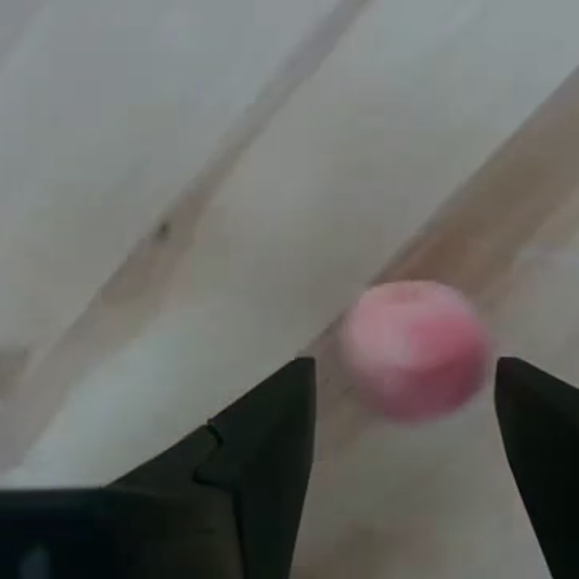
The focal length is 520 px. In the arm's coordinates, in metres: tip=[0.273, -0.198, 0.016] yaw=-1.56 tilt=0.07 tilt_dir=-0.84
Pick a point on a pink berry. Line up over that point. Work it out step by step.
Pink berry: pixel (410, 344)
Where the gripper would land: (403, 358)
Error right in the picture ≈ 0.002 m
Error up in the picture ≈ 0.003 m
Picture right, in the arm's axes = (cos(yaw), sin(yaw)) = (cos(-1.56), sin(-1.56)) = (0.011, -1.000)
Picture up, in the arm's axes = (-sin(yaw), cos(yaw)) = (1.000, 0.011)
Move = error right × picture right + error up × picture up = 0.002 × (0.011, -1.000) + 0.003 × (1.000, 0.011) = (0.003, -0.002) m
Goal = tip + move = (0.273, -0.198) + (0.003, -0.002) = (0.276, -0.200) m
Distance to move = √(0.003² + (-0.002)²) = 0.004 m
Lined up already (within 0.02 m)? 0.004 < 0.02, so yes
